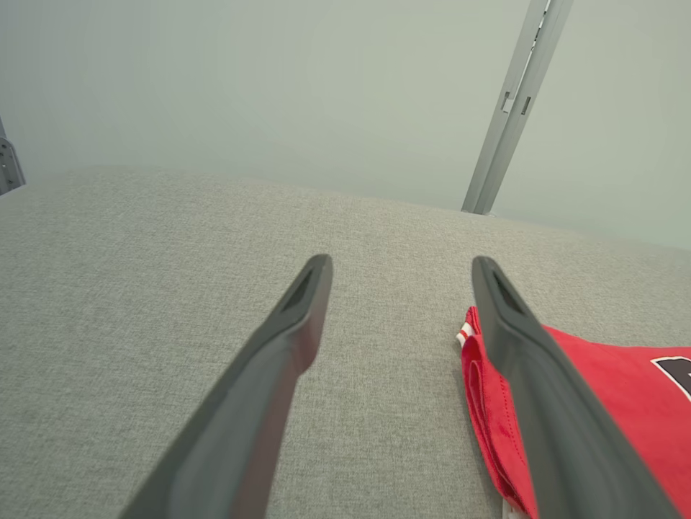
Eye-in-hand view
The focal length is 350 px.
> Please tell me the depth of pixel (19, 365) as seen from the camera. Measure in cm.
Approximately 21.4 centimeters
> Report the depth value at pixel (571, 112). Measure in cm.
Approximately 64.9 centimeters
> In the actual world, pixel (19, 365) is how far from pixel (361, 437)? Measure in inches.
Approximately 7.9 inches
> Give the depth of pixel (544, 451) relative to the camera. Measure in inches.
Approximately 2.3 inches
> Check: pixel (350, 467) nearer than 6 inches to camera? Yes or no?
No
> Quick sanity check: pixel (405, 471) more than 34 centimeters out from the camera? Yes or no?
No
